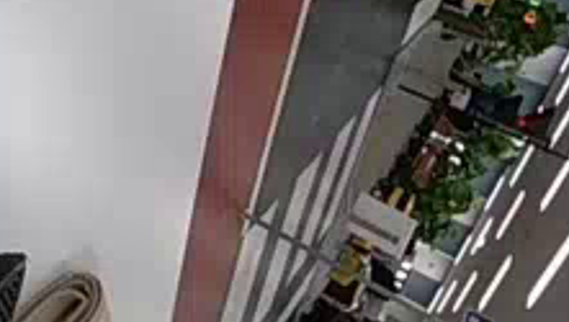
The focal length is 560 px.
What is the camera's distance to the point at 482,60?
9071 mm

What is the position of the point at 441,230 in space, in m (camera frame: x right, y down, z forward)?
(2.947, 1.293, 10.894)

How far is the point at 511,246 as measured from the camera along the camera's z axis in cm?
940.7

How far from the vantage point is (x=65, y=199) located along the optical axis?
1.428 ft

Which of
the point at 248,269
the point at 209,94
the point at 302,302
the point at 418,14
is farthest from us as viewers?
the point at 302,302

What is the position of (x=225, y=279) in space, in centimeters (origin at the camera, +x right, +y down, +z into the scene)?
(-45.2, 88.4, 426.2)

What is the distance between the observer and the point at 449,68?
959.0 centimetres

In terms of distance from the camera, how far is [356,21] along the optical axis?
4.319 metres

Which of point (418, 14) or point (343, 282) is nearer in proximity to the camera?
point (418, 14)

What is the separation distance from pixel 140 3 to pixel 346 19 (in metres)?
3.779

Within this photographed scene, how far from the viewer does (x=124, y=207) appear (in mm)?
530

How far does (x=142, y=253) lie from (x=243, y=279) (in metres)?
4.256

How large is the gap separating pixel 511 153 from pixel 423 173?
5.288 ft

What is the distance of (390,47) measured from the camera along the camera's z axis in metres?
5.998

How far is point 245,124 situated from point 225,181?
365mm

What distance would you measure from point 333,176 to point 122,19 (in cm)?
582.3

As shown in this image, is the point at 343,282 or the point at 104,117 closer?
the point at 104,117

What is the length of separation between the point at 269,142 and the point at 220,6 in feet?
10.377

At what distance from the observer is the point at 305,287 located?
8377 millimetres

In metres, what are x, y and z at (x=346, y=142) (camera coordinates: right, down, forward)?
(0.656, -0.203, 6.083)

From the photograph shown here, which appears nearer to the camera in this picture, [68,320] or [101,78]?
[101,78]

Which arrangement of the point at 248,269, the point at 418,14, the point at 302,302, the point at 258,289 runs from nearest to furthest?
the point at 248,269, the point at 258,289, the point at 418,14, the point at 302,302

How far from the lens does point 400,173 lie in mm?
10695
